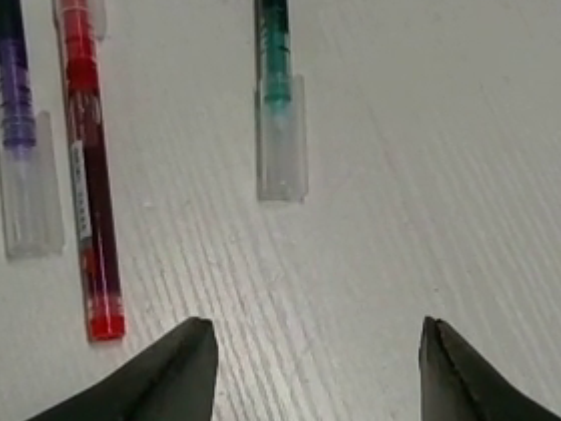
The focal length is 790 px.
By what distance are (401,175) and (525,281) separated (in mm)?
55

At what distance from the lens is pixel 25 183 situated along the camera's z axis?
22.9cm

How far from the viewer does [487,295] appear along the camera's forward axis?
0.250 m

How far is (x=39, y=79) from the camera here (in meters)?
0.248

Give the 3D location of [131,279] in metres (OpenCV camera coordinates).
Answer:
(-0.042, 0.020, 0.230)

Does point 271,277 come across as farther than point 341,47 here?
No

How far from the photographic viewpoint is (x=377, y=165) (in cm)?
26.0

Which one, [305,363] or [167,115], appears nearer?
[305,363]

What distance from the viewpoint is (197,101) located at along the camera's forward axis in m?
0.256

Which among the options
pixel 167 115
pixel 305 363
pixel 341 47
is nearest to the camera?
pixel 305 363

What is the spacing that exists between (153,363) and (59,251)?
0.384ft

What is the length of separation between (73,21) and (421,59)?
118 millimetres

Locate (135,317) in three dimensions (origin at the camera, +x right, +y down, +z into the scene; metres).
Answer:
(-0.041, 0.031, 0.226)

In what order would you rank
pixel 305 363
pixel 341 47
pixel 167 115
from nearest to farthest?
pixel 305 363 → pixel 167 115 → pixel 341 47

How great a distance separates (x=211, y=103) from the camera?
256mm

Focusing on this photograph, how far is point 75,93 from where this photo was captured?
0.242 m

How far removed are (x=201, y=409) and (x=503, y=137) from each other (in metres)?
0.176

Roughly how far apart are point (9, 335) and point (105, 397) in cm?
12.3

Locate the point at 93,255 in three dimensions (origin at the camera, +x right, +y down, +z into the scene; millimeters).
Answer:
(-52, 13, 225)

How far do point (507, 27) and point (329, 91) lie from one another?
80 mm

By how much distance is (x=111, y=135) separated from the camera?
0.805 ft

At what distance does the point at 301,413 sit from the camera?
224 mm

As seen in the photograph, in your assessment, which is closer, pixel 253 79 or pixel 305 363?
pixel 305 363
